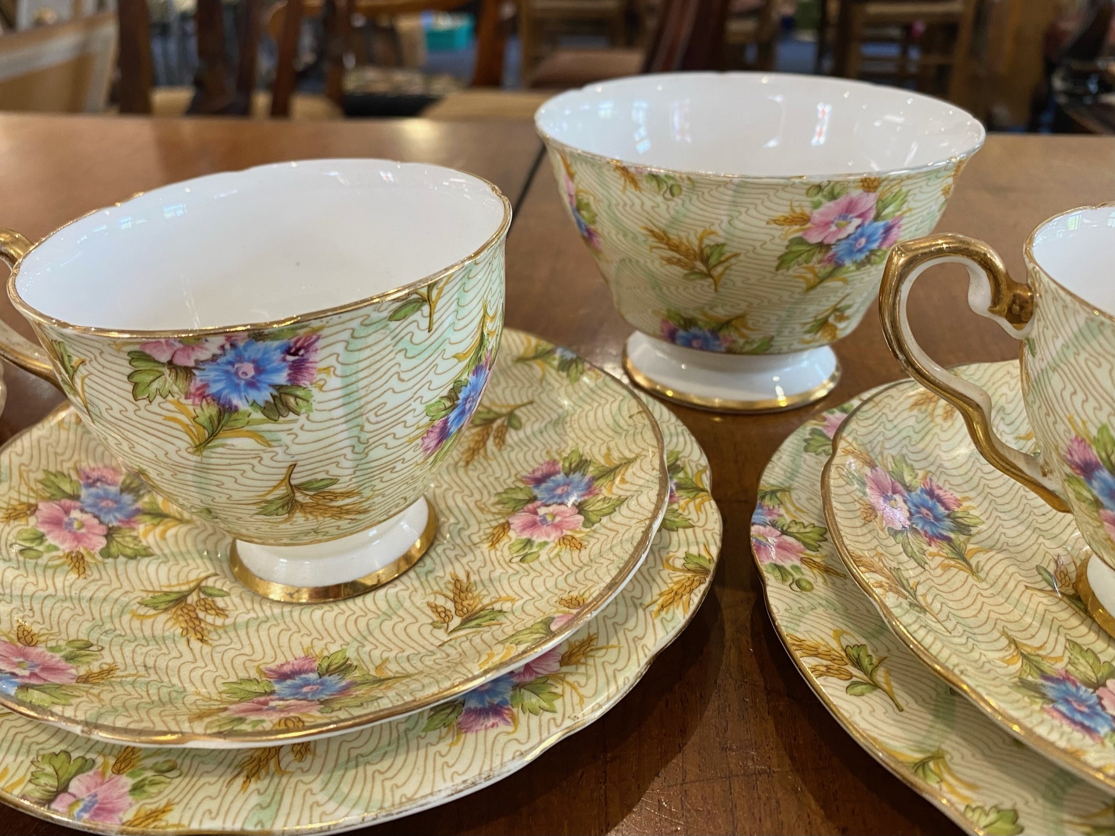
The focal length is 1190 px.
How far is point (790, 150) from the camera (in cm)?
32.8
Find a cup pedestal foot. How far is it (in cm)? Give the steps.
Pixel: (730, 376)
Endpoints: (623, 368), (835, 383)
Span in the image = √((835 - 623)² + (383 - 368)²) = 213 px
Actual span ≈ 5.0 cm
Depth = focal length · actual span / span in the image = 1190 · 5.0 / 213 = 27.9 cm
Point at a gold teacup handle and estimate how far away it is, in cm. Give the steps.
Pixel: (984, 302)
Endpoints: (921, 238), (1059, 510)
Span in the image = √((1059 - 921)² + (510 - 238)²) = 305 px
Actual span ≈ 5.2 cm
Depth = focal length · actual span / span in the image = 1190 · 5.2 / 305 = 20.3 cm
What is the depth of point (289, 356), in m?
0.181
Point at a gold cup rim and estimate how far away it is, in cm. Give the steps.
Pixel: (271, 323)
Endpoints: (13, 305), (507, 229)
Span in the image = √((507 - 13)² + (305 - 229)²) = 500 px
Actual span ≈ 7.9 cm
Depth = focal length · actual span / span in the image = 1190 · 7.9 / 500 = 18.8 cm
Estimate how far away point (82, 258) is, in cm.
22.2
